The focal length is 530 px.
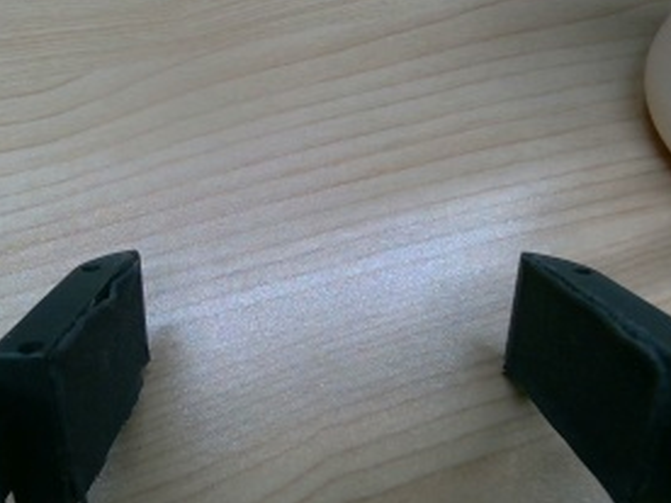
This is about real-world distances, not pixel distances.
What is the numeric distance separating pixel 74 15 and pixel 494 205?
13.1cm

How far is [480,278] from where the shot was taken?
0.387 ft

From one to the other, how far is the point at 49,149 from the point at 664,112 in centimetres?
15.0

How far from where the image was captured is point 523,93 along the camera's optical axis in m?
0.148

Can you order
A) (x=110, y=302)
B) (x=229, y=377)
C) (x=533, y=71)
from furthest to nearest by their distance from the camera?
(x=533, y=71), (x=229, y=377), (x=110, y=302)

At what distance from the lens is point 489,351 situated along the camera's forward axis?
0.361 feet

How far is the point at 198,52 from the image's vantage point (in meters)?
0.146

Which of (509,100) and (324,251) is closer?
(324,251)

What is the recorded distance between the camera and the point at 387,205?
0.126 meters

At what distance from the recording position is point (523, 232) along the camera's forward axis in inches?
4.93

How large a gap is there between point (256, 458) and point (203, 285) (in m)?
0.037

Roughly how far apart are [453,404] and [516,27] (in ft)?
0.378

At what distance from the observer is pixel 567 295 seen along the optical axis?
0.265 ft

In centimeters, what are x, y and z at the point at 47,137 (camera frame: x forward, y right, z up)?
(12.6, -7.3, 2.9)

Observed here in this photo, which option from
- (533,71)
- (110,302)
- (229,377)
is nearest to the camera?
(110,302)

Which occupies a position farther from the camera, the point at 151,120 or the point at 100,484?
the point at 151,120

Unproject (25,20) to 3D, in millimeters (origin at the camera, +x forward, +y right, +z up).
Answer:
(147, -92, 69)

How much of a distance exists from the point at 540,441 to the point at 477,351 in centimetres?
1.9

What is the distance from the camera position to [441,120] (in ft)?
0.461

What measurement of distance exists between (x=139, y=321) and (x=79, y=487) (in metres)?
0.028

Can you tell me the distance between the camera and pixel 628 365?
0.070 metres

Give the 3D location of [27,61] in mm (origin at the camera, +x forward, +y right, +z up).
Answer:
(138, -86, 53)
